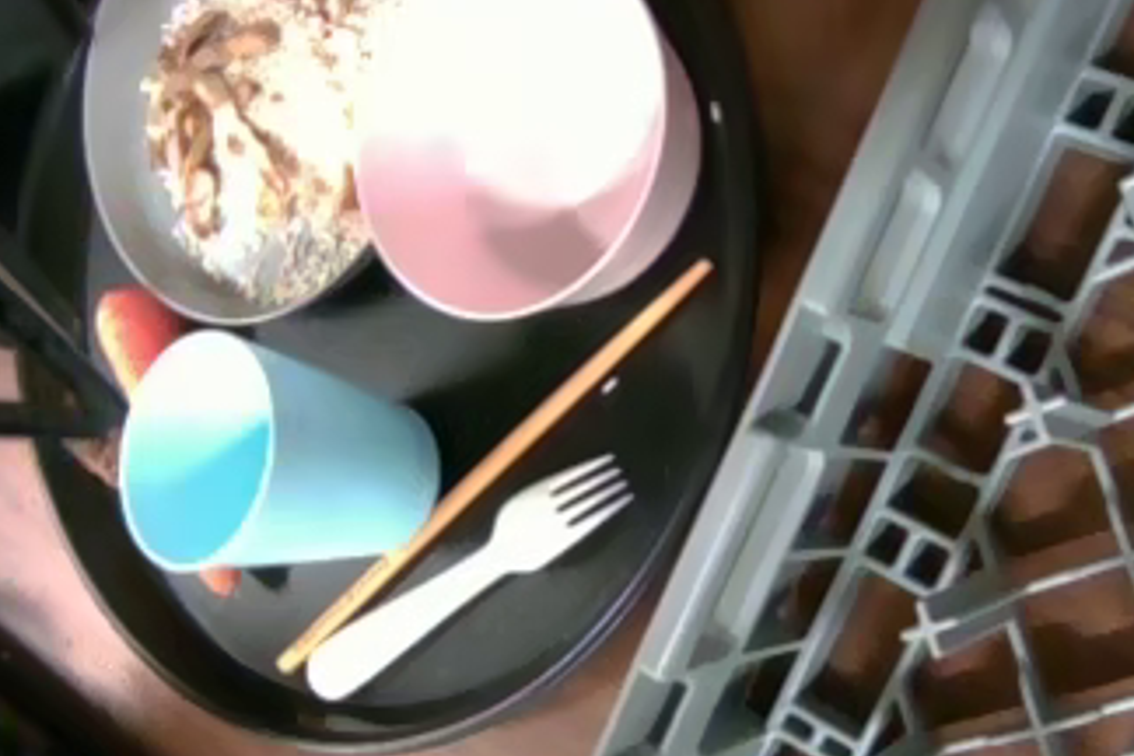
Checking: how far is the fork at (561, 509) from the light blue cup at (281, 474)?

9.3 centimeters

How much jaw opening does the light blue cup require?

6.5 centimeters

From the camera, how far is the fork?

39.6 centimeters

